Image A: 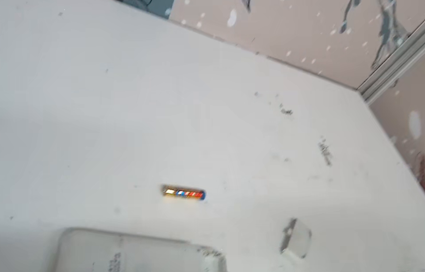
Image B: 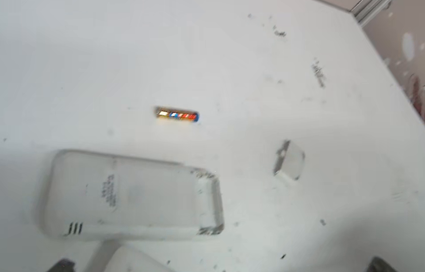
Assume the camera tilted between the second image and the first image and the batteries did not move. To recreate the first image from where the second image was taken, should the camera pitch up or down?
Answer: Up.
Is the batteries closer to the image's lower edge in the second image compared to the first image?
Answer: No.
